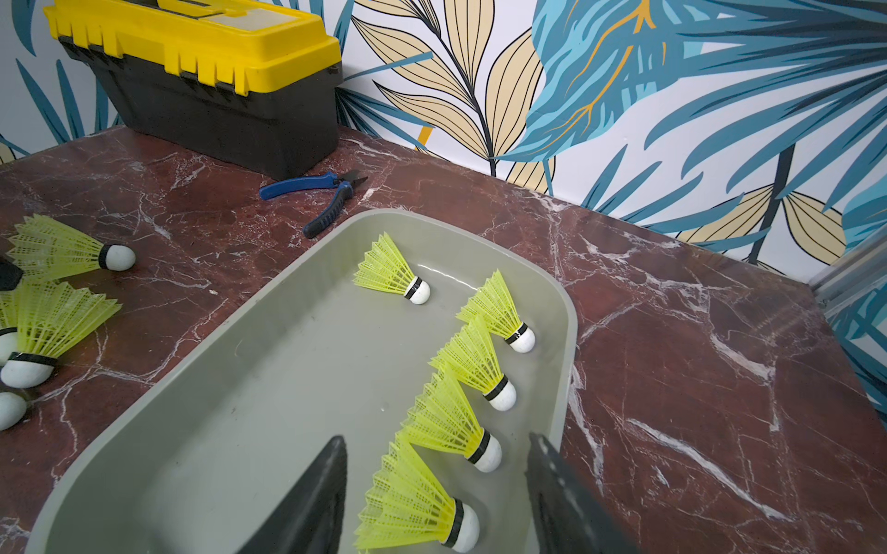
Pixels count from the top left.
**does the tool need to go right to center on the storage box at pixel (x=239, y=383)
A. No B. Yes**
A

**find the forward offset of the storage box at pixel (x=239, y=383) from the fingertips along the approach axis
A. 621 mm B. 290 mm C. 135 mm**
C

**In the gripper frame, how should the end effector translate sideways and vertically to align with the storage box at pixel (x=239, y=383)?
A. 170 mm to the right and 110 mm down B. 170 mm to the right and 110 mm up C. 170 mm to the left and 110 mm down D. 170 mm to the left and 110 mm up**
C

